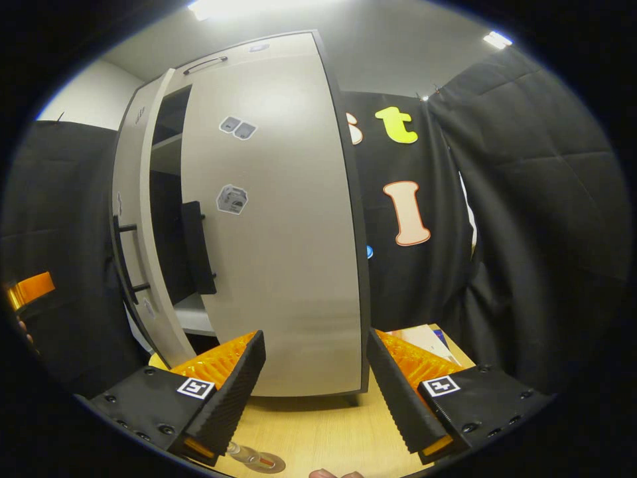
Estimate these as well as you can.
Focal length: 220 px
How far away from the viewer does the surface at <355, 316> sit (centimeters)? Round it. 32
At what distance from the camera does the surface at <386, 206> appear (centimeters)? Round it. 83
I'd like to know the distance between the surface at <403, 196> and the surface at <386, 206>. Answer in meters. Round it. 0.10
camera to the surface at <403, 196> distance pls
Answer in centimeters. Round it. 84
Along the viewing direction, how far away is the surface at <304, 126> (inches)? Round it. 11
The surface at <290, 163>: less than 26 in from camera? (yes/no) Yes.
